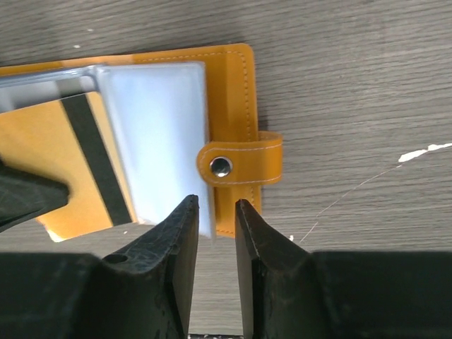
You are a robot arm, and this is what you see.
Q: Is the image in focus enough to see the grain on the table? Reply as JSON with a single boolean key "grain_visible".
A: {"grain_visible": true}
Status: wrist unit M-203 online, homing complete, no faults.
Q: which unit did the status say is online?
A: Wrist unit M-203
Q: By how much should the gripper move forward to bring its tips level with the orange leather-like folding card holder @ <232, 85> in centimeters? Roughly is fine. Tell me briefly.
A: Close to 4 centimetres.
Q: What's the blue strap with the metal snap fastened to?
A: The strap with the snap is orange-tan, not blue, and it's attached to the orange-tan holder.
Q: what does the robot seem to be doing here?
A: It seems to be handling a snap-strap holder with clear plastic sleeves, perhaps to open or close it.
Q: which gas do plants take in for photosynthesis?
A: Carbon dioxide
